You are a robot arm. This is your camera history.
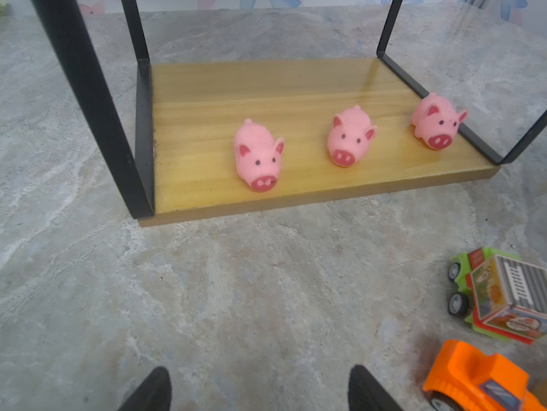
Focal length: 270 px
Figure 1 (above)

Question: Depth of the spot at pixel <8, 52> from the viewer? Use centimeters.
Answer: Its depth is about 30.3 cm.

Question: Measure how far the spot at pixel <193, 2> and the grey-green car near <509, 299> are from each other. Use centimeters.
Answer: Approximately 53.4 cm.

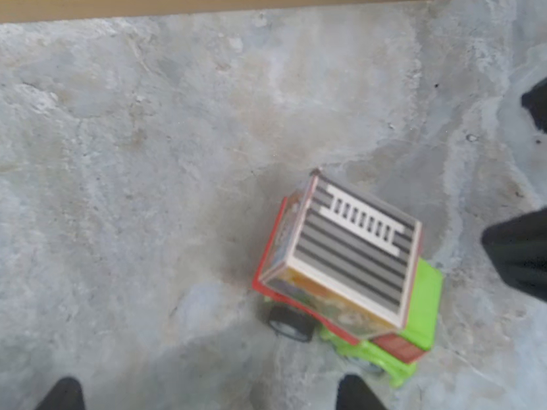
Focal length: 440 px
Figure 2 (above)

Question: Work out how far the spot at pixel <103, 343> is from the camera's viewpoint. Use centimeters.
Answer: Around 11.7 cm.

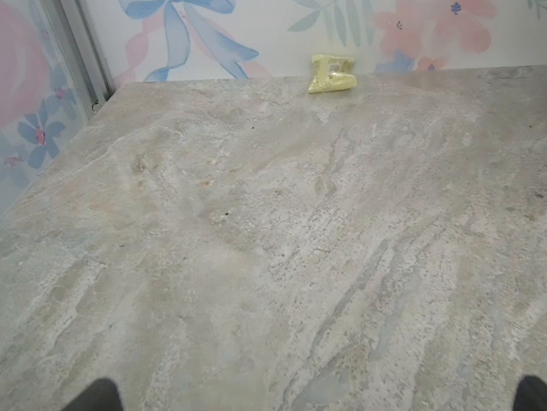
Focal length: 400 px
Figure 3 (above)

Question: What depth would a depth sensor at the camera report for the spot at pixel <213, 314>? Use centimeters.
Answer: 25.1 cm, roughly.

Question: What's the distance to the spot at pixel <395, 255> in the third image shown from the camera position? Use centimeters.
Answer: Its depth is about 26.3 cm.

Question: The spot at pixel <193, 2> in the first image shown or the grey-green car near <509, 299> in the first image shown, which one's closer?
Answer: The grey-green car near <509, 299> in the first image shown sits closer.

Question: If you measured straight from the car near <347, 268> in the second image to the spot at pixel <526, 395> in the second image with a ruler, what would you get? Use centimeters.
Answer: It comes to 8.3 cm.

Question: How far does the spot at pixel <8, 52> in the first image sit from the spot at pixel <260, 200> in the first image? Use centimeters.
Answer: roughly 34.9 cm

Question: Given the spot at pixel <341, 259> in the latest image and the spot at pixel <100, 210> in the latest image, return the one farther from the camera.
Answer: It's the spot at pixel <100, 210> in the latest image.

